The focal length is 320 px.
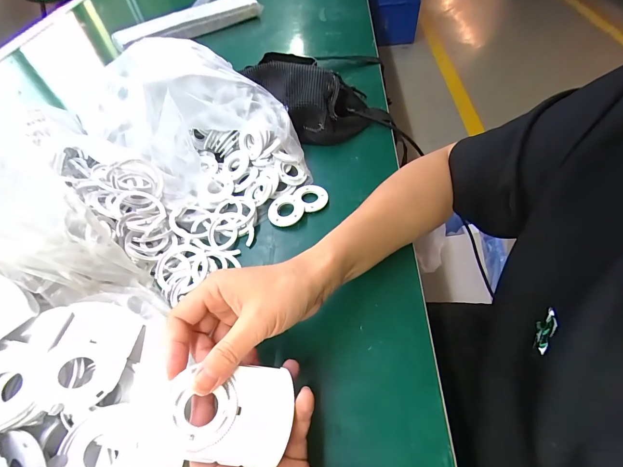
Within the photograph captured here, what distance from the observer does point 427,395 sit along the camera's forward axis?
261mm

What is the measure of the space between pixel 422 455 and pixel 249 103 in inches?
16.63

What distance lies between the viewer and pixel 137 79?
439 millimetres

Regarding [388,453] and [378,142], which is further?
[378,142]

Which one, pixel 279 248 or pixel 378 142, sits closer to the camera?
pixel 279 248

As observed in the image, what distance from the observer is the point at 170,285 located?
0.321 m

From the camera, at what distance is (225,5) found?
3.537 ft

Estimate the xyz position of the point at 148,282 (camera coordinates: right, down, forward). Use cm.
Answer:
(-16.3, 4.9, 31.6)

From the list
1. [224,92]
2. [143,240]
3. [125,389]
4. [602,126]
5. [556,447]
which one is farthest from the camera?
[224,92]

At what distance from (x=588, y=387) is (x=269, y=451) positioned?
0.693 feet

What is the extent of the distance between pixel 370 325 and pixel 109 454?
0.748 ft

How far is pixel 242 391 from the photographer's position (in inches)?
8.51

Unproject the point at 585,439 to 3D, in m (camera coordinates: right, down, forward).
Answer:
(0.177, 0.133, 0.205)

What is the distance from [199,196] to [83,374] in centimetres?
23.1

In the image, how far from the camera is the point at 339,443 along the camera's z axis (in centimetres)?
24.4

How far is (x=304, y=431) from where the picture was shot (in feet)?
0.701

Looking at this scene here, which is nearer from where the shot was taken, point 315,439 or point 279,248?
point 315,439

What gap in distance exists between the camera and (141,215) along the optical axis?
34.8cm

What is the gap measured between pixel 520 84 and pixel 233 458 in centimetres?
43.9

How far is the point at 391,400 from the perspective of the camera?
0.261 meters

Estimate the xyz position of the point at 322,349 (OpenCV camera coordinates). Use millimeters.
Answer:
(9, 104, 286)

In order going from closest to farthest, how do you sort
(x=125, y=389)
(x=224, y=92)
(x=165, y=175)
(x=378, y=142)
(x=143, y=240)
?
(x=125, y=389) < (x=143, y=240) < (x=165, y=175) < (x=224, y=92) < (x=378, y=142)

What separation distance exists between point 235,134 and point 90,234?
0.757 ft
